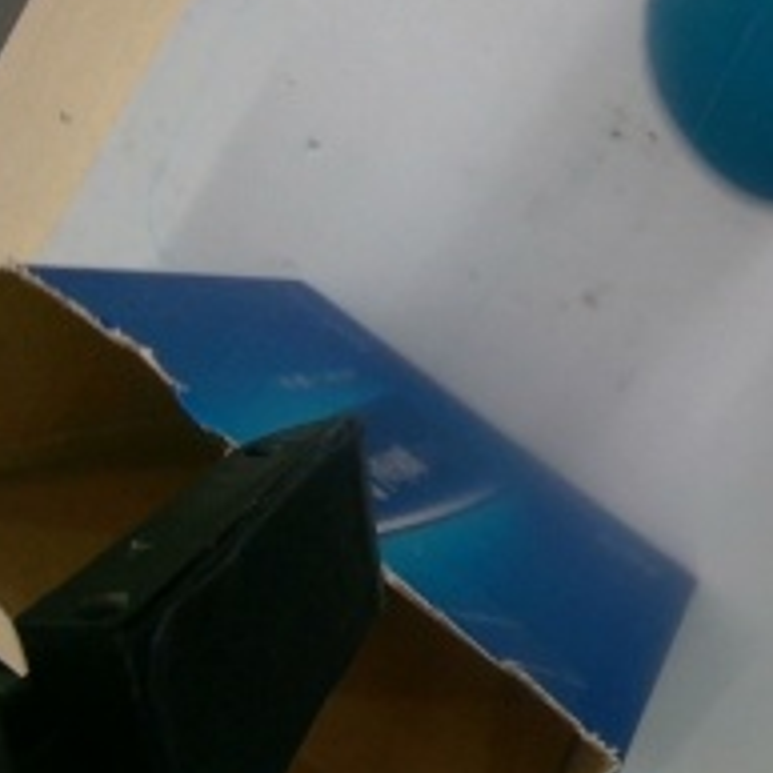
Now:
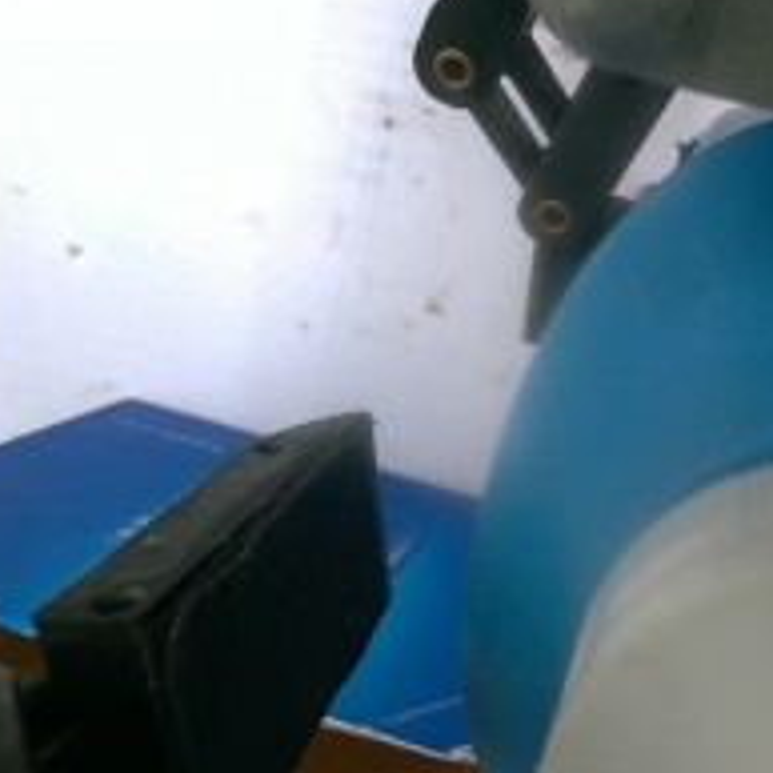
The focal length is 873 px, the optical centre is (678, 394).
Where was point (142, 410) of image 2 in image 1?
[307, 294]
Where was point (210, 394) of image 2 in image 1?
[369, 302]
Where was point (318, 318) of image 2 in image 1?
[488, 272]
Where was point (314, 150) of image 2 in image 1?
[544, 133]
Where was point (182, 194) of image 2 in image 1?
[420, 130]
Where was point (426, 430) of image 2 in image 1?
[539, 401]
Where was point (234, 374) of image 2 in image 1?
[397, 293]
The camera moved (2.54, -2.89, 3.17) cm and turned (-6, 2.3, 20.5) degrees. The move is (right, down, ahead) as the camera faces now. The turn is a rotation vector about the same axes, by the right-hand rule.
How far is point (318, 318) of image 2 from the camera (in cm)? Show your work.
Same point in image 1: (488, 272)
Lens distortion: small
Without the rotation = (488, 272) rotated by (6, -2.3, -20.5) degrees = (400, 261)
Disparity in x = 400 - 318 = 82 px
Pixels from centre = 400 - 678 = -278 px
Depth = (focal length × move right - pixels from centre × move ahead) / disparity = (873 × 2.54 - (-278) × 3.17) / 82 = (2217.42 - (-881.26)) / 82 = 3098.68 / 82 = 37.8 cm
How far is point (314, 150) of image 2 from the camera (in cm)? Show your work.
Same point in image 1: (544, 133)
Lens distortion: small
Without the rotation = (544, 133) rotated by (6, -2.3, -20.5) degrees = (400, 103)
Disparity in x = 400 - 314 = 86 px
Pixels from centre = 400 - 678 = -278 px
Depth = (focal length × move right - pixels from centre × move ahead) / disparity = (873 × 2.54 - (-278) × 3.17) / 86 = (2217.42 - (-881.26)) / 86 = 3098.68 / 86 = 36.0 cm
